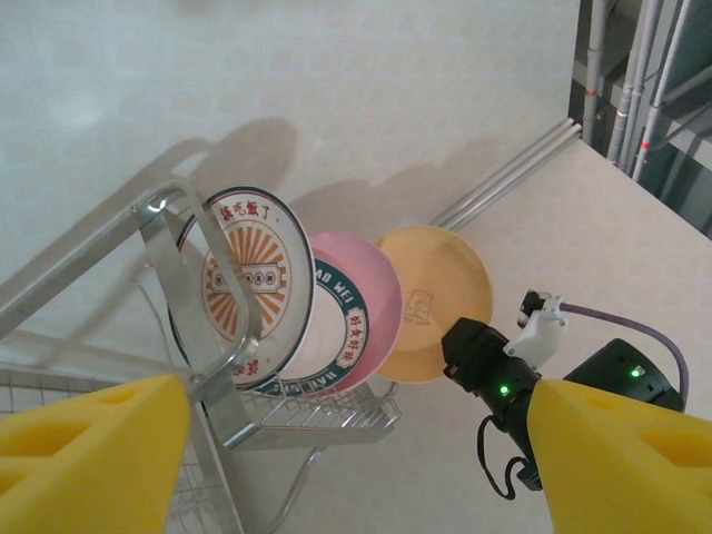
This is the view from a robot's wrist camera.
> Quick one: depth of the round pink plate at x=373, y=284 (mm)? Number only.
511
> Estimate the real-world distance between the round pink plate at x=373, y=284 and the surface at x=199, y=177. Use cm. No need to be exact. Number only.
24
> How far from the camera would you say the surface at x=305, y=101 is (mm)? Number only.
508
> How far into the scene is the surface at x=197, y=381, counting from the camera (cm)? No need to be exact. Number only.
32
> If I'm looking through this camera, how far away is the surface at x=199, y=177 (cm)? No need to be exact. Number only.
52
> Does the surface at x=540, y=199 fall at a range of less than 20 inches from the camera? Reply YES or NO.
NO
